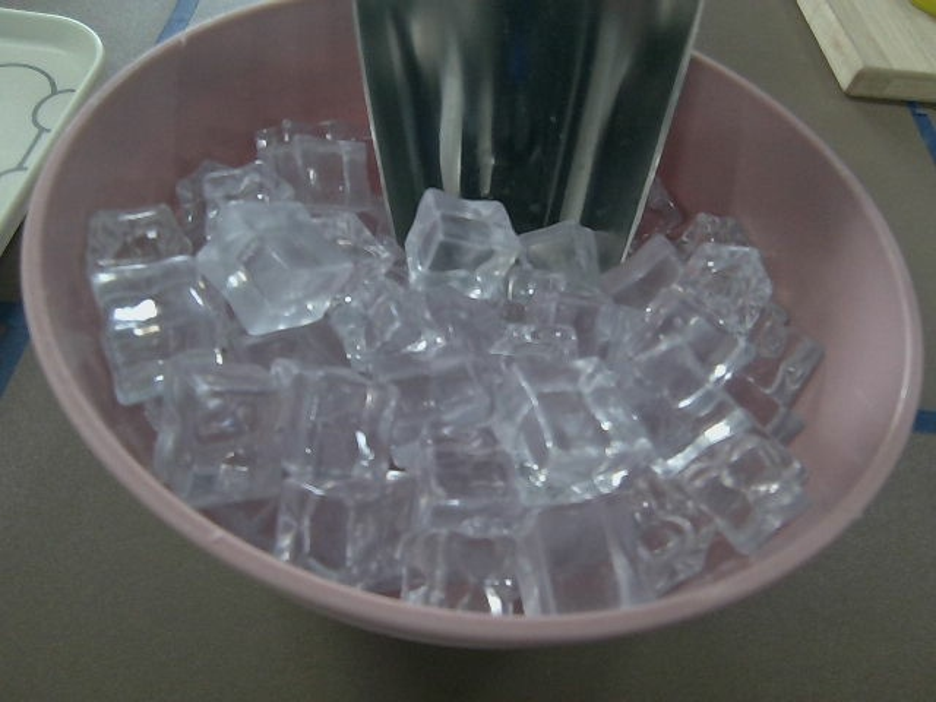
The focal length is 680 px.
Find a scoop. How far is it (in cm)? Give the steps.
Position in the image: (534, 106)
Endpoints: (373, 133), (666, 133)
Apparent span = 666 - 373 = 293 px
Real span ~ 8.6 cm
Depth = focal length * real span / apparent span = 680 * 8.6 / 293 = 20.0 cm
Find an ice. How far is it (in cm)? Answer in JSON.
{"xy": [271, 259], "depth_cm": 17.3}
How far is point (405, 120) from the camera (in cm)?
19.8
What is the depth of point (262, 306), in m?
0.169
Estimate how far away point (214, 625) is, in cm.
19.3
